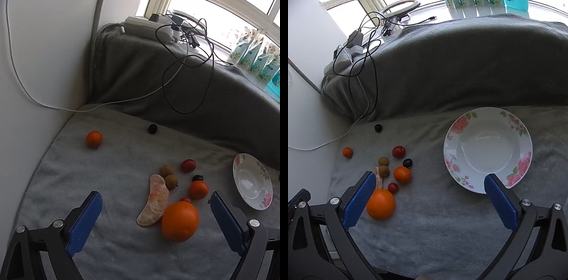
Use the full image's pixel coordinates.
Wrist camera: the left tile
- the grey towel at (116,174) depth estimate: 12 in
